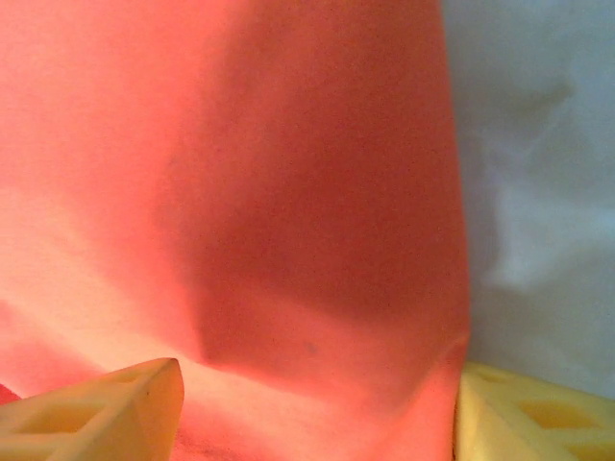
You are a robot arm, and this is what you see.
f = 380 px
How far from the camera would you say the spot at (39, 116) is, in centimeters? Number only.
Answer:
10.0
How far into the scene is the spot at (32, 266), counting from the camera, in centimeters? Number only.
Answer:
12.0
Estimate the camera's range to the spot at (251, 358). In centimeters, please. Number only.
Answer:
10.5
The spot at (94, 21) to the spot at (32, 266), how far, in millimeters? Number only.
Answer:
78
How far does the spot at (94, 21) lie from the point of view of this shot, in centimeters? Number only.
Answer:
8.8
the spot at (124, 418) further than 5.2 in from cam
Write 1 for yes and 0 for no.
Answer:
0
